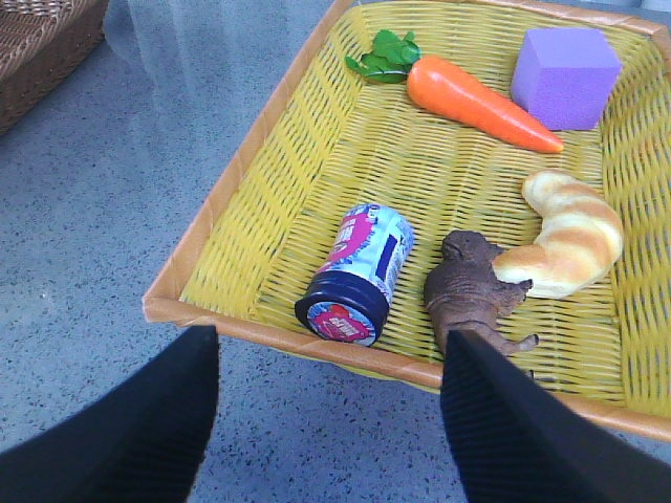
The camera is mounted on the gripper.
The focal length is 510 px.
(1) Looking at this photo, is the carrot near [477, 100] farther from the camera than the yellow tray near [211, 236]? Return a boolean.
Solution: true
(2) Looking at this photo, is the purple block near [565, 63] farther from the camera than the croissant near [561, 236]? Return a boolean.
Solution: true
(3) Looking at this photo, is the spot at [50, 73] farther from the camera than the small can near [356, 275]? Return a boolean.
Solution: true
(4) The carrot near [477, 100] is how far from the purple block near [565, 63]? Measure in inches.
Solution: 2.7
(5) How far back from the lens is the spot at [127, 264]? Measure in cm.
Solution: 35.7
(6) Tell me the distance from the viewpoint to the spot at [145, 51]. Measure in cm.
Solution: 52.0
